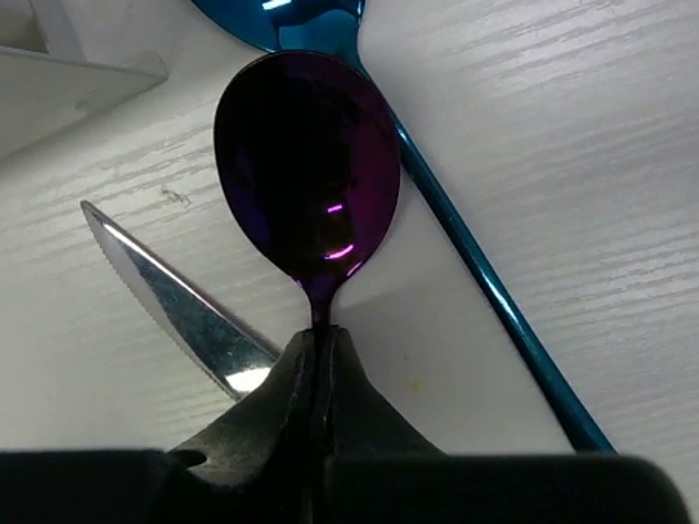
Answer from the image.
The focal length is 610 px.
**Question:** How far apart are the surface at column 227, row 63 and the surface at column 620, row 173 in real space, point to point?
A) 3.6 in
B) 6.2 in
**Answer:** A

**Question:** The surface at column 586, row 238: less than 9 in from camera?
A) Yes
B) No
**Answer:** A

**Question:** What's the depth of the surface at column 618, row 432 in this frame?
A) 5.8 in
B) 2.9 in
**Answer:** A

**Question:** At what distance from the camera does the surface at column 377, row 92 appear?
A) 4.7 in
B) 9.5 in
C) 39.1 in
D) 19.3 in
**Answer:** A

